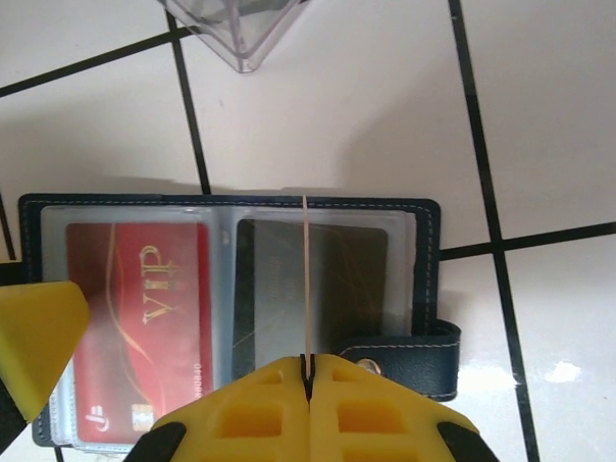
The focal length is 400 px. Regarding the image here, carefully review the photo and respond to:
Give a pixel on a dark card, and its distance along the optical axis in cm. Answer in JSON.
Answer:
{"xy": [326, 290], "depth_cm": 14.1}

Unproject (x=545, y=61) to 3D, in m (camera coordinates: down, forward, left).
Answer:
(-0.054, 0.129, -0.076)

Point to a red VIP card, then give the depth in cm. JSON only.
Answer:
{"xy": [139, 330], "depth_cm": 15.0}

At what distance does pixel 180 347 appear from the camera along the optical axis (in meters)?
0.149

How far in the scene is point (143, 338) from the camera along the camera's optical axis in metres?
0.150

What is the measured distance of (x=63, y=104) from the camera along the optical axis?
0.165 metres

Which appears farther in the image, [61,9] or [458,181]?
[61,9]

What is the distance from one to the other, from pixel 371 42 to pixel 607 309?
0.118 meters

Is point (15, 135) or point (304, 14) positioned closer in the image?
point (304, 14)

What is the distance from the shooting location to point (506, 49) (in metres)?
0.131

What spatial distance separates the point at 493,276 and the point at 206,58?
13.0cm

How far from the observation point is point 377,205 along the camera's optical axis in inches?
5.57

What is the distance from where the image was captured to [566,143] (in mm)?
130

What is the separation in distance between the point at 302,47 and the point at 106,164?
0.301ft

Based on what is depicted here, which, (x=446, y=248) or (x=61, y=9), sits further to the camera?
(x=61, y=9)

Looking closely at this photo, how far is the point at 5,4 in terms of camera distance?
16.6 centimetres

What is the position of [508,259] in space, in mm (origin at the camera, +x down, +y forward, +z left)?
(10, 136, -68)

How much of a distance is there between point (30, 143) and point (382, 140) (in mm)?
149

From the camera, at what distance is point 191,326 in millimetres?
148

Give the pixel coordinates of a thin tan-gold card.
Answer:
[306,278]
